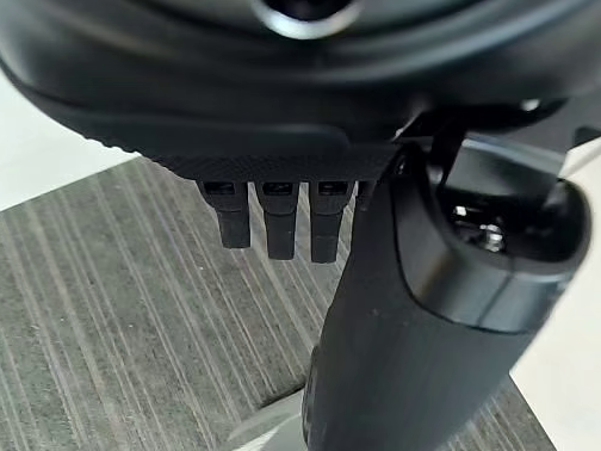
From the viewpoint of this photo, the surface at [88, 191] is 58.3 cm away.
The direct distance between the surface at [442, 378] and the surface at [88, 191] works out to 63.8 cm.
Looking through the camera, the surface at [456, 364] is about 5.9 cm away.
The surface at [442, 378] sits 6.1 cm from the camera.
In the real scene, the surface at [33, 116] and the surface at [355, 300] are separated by 53.8 cm, point to point.
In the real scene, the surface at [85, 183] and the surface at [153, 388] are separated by 33.5 cm, point to point.
